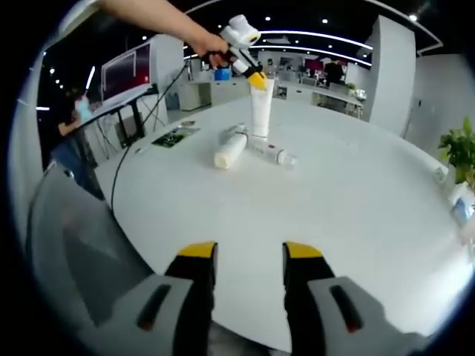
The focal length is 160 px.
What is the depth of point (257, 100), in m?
0.343
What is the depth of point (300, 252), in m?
0.091
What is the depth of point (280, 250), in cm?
19.8
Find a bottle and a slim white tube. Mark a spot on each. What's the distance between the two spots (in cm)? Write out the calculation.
Bottle: at (274, 155), depth ≈ 35.9 cm
Slim white tube: at (261, 98), depth ≈ 33.8 cm
Offset in the image plane ≈ 14.0 cm
Depth offset = 35.9 - 33.8 = 2.1 cm
Distance = √(offset in the image plane² + depth offset²) = √(14.0² + 2.1²) = 14.2 cm
